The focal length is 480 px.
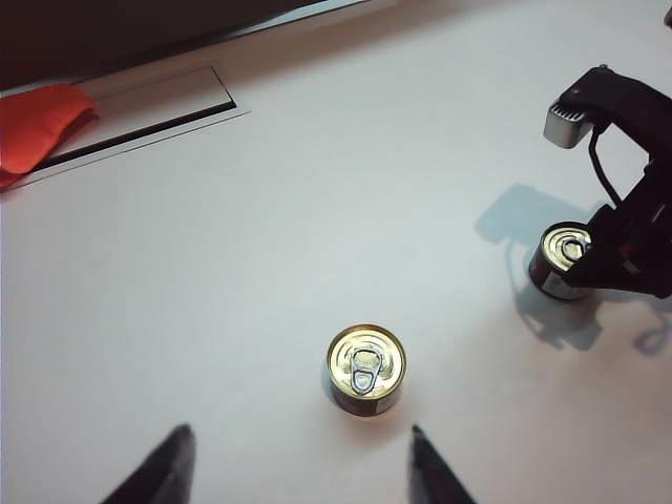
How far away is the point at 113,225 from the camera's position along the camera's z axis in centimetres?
44.3

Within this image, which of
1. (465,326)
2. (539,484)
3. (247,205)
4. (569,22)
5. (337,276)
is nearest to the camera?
(539,484)

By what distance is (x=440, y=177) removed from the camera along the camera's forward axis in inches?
18.55

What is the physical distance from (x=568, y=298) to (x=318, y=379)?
0.208 m

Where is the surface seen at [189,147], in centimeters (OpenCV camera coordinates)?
(-16.5, -11.2, 50.6)

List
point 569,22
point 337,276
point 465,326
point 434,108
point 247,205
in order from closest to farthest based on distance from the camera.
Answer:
point 465,326
point 337,276
point 247,205
point 434,108
point 569,22

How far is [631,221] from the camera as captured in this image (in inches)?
11.00

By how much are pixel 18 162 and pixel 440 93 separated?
0.451m

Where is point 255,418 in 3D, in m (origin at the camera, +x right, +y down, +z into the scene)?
(-0.063, 0.116, 0.335)

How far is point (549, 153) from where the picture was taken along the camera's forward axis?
48.8 centimetres

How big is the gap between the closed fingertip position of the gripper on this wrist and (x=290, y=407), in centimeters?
25.6

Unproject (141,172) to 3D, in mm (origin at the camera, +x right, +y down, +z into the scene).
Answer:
(-206, -82, 484)

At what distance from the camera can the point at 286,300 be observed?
0.391 m

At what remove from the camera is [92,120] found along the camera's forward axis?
536mm

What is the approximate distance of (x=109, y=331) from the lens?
1.241 feet

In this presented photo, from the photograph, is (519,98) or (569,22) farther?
(569,22)

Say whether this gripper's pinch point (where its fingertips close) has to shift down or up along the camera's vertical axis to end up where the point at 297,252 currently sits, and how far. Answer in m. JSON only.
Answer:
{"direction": "up", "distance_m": 0.039}

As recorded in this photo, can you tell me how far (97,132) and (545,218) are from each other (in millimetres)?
471

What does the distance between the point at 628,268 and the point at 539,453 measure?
0.133 meters

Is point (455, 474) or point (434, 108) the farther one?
point (434, 108)

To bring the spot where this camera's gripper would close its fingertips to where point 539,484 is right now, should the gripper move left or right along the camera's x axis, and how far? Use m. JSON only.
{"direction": "right", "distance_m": 0.133}

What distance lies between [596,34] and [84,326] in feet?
2.222

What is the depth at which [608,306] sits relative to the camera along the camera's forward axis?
382 millimetres

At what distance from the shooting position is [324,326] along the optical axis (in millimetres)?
377

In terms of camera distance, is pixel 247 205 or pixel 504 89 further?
pixel 504 89

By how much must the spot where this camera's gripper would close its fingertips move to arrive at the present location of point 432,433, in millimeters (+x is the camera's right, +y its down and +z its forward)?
(69, 85, 231)

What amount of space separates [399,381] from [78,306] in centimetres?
27.0
